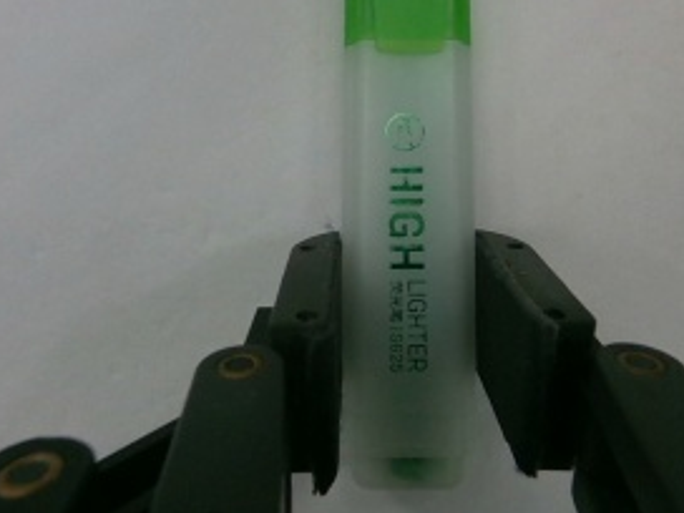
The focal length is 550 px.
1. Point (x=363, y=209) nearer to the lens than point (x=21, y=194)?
Yes.
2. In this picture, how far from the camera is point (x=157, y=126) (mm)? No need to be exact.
115 mm.
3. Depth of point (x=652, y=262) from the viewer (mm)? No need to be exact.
110 mm.
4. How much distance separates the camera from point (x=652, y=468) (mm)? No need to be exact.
51 mm.
